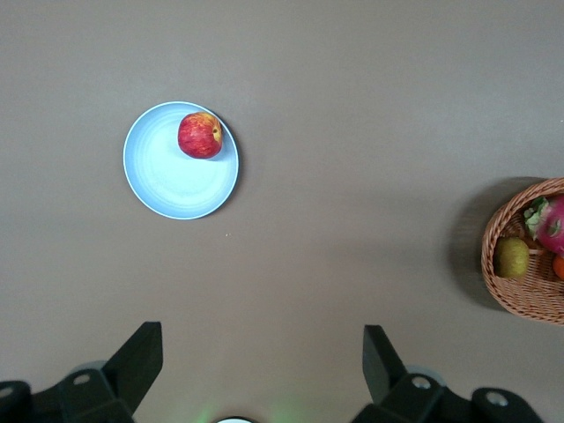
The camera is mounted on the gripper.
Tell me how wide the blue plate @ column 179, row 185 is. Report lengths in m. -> approximately 0.197 m
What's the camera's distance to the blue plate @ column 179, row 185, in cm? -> approximately 60.7 cm
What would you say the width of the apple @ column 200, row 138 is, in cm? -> approximately 6.6 cm
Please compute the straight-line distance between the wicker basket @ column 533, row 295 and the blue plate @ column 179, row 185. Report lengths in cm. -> approximately 66.1 cm
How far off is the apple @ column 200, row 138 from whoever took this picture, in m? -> approximately 0.521 m
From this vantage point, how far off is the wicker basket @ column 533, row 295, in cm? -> approximately 60.3 cm
